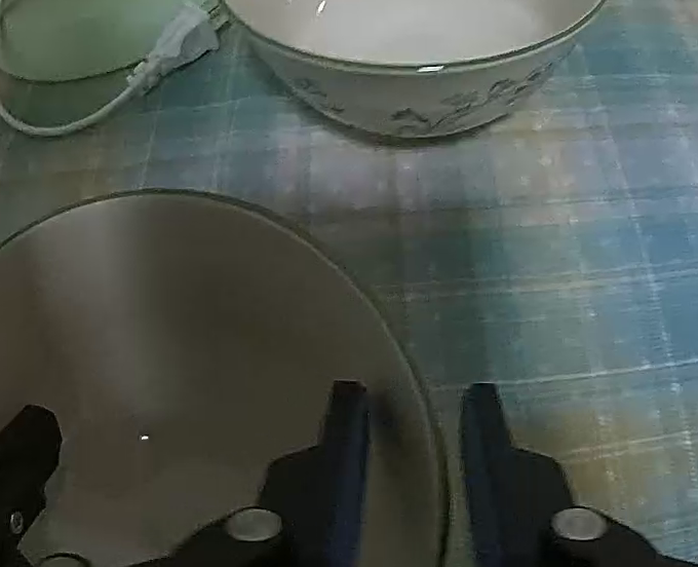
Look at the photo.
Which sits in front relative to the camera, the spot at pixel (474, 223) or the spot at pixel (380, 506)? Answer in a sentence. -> Weighing the spot at pixel (474, 223) against the spot at pixel (380, 506) for camera distance, the nearer is the spot at pixel (380, 506).
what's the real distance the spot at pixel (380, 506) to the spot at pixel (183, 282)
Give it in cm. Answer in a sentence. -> Measured point to point, the spot at pixel (380, 506) and the spot at pixel (183, 282) are 6.9 cm apart.
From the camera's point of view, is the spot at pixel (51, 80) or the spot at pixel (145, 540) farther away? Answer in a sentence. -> Out of the spot at pixel (145, 540) and the spot at pixel (51, 80), the one further from the camera is the spot at pixel (51, 80).
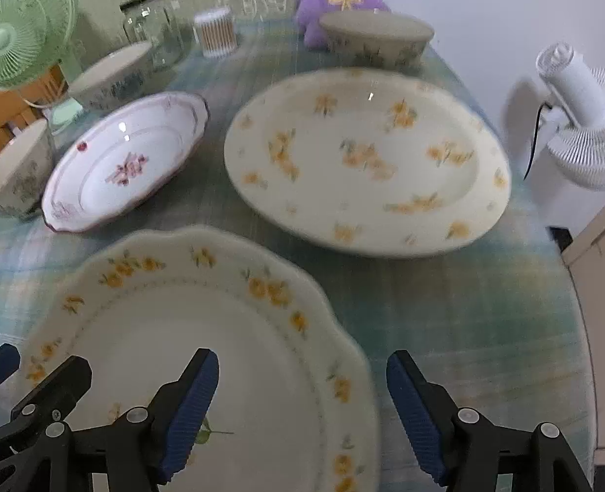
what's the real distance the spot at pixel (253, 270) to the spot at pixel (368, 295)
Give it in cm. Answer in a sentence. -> Measured point to point, the spot at pixel (253, 270) and the spot at pixel (368, 295) are 6.7 cm apart.
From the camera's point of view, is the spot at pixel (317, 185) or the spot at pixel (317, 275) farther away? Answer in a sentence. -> Out of the spot at pixel (317, 275) and the spot at pixel (317, 185), the one further from the camera is the spot at pixel (317, 185).
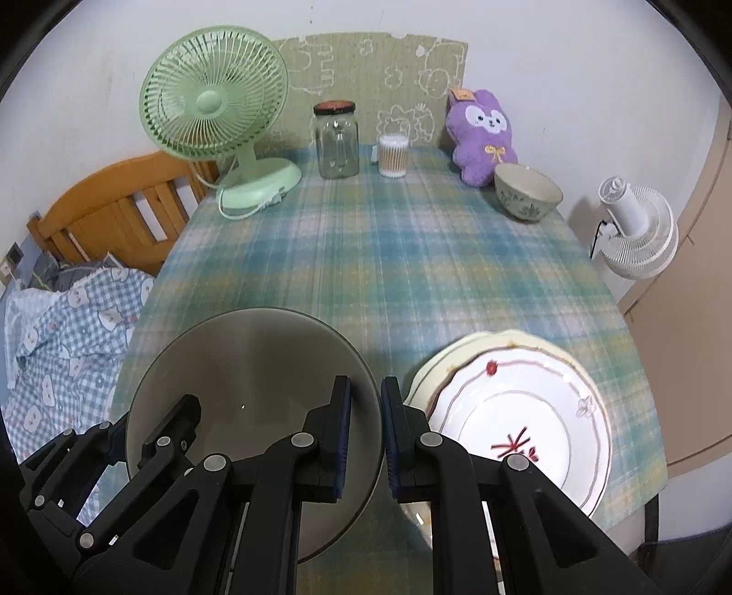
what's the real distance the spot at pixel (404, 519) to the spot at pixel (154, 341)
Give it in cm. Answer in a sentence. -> Measured point to point, the spot at pixel (404, 519) and the spot at pixel (154, 341) are 34.3 cm apart.
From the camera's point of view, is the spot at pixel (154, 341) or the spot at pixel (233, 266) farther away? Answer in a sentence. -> Out of the spot at pixel (233, 266) and the spot at pixel (154, 341), the one further from the camera is the spot at pixel (233, 266).
